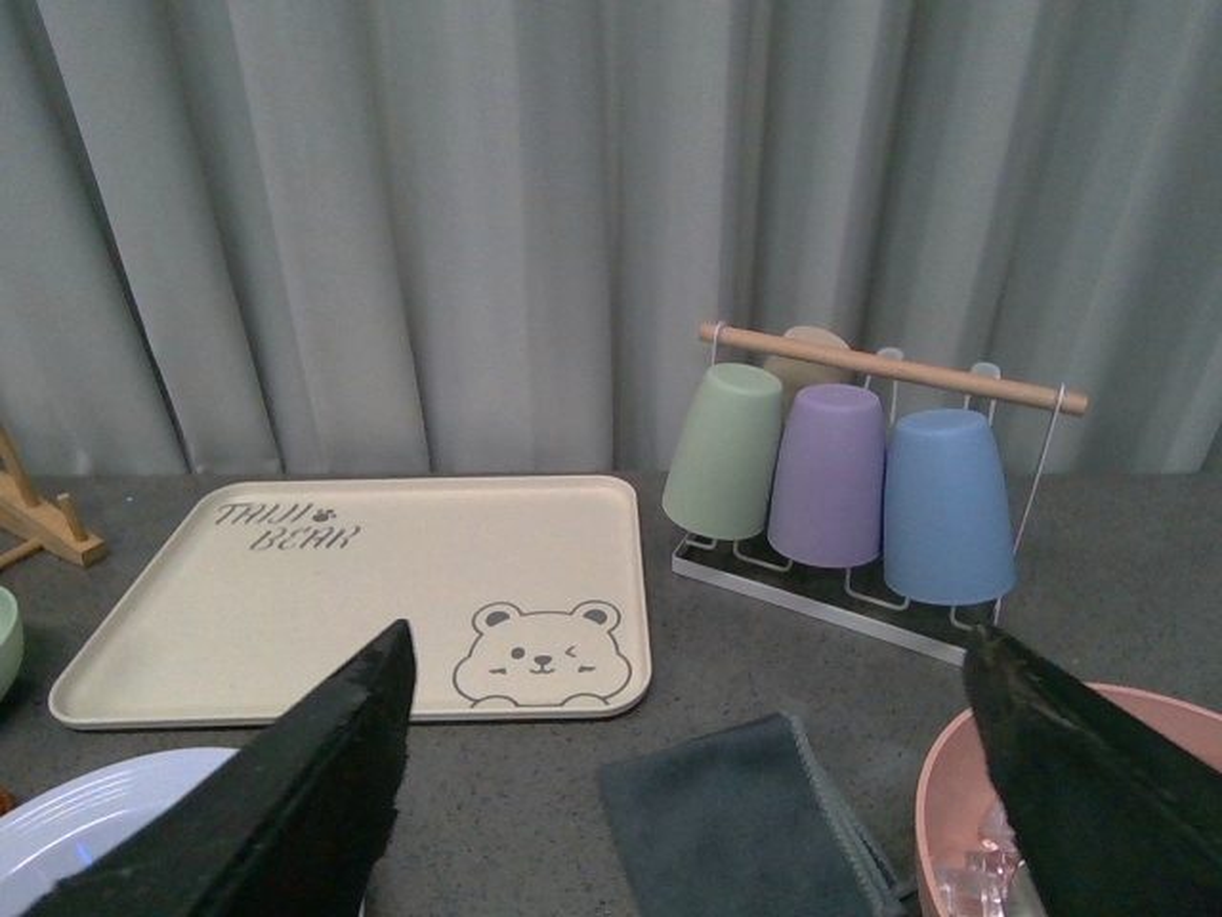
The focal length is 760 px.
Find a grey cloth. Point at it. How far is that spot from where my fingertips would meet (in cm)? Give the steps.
Where the fingertips would meet: at (671, 639), depth ≈ 10.0 cm
Grey cloth: at (736, 818), depth ≈ 39.5 cm
Forward = object depth - fingertip depth = 39.5 - 10.0 = 29.5 cm
Right of the fingertips ≈ 5.7 cm
Down from the fingertips ≈ 16.0 cm
Straight-line distance = sqrt(forward^2 + right^2 + down^2) = sqrt(29.5^2 + 5.7^2 + 16.0^2) = 34.0 cm
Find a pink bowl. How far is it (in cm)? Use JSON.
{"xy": [955, 803], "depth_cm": 34.5}
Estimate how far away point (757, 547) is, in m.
0.59
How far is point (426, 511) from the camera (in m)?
0.67
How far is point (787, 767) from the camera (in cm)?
42.1
